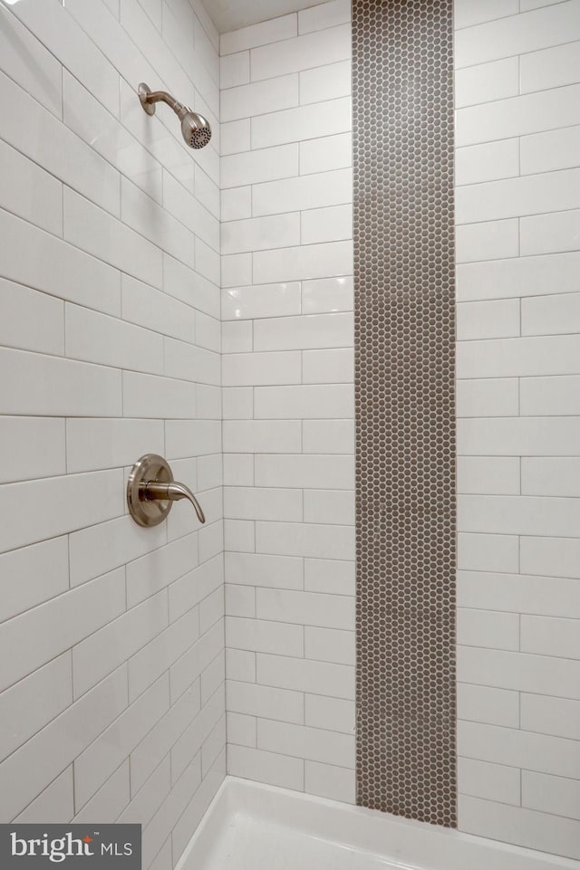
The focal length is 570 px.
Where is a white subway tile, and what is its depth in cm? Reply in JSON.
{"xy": [119, 740], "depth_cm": 110.7}
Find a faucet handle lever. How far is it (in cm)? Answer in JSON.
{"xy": [156, 492], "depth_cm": 117.5}
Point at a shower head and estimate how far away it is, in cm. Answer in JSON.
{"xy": [185, 115], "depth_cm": 115.9}
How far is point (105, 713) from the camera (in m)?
1.07
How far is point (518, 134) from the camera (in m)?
1.33
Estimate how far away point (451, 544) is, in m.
1.40
